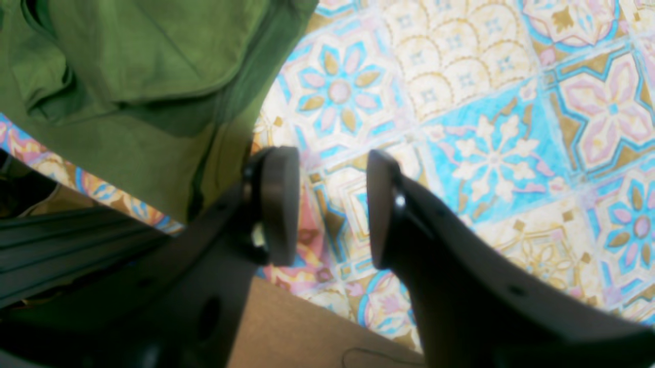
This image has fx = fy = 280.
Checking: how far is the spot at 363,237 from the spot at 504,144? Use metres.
That's roughly 0.120m.

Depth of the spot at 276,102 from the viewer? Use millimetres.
Maybe 207mm.

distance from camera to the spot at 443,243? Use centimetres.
The depth is 6.9cm.

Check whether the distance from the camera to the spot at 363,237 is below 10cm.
no

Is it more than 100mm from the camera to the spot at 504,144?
yes

